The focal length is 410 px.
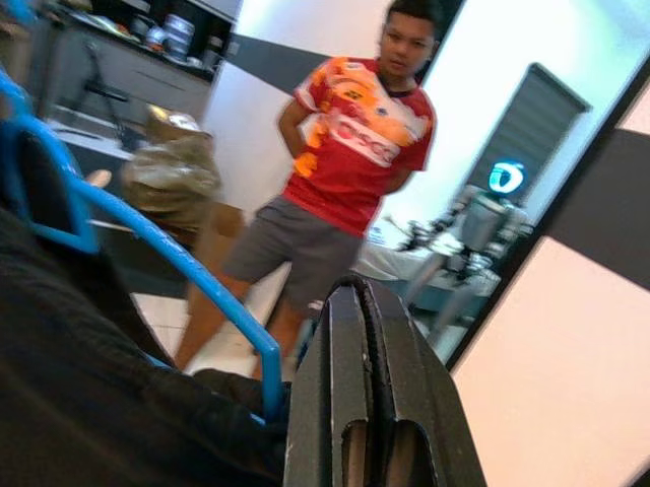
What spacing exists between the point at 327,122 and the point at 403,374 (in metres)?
1.273

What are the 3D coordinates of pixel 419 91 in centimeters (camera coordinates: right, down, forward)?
(28.9, -44.5, 122.4)

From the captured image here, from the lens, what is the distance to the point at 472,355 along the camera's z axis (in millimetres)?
861

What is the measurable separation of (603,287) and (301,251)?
82.4 centimetres

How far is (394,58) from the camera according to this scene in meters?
1.083

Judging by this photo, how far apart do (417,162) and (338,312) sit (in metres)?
1.280

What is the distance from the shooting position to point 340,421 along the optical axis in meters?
0.066

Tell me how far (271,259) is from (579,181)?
87.6 cm

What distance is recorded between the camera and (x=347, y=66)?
123.9 centimetres

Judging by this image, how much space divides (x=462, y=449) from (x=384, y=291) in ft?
0.125

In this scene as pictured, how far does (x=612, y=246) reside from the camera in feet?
2.266

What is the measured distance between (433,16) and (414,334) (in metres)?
1.122

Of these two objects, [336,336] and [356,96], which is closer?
[336,336]

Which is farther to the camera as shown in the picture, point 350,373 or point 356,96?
point 356,96

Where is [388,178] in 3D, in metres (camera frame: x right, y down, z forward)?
(0.207, -0.196, 1.312)

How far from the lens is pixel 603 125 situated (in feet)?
2.410

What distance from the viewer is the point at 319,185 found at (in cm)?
129.1

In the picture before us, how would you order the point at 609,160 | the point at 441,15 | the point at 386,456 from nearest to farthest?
the point at 386,456
the point at 609,160
the point at 441,15

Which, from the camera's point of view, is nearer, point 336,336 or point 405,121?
point 336,336

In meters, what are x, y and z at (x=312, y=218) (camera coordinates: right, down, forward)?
(-0.038, -0.064, 1.283)

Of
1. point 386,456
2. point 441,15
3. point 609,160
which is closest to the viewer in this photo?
point 386,456

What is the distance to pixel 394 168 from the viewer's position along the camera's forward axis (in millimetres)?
1307

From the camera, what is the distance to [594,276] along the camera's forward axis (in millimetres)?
706
